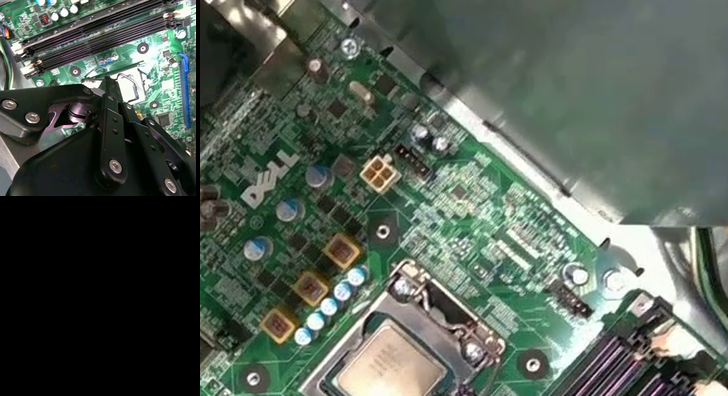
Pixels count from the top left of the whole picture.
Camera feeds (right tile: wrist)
How far does the camera sit from the cpu at (385, 379) (inches)? Digits only.

7.0

What is the distance between the camera and point (476, 156) (inches)? Digits only.

7.5

Give an estimate of the distance between point (215, 224) and the cpu at (385, 379). In inches, please. Digits only.

3.5

Please compute the straight-line distance between point (450, 382) and point (476, 156). In inches, please. Digits only.

3.3

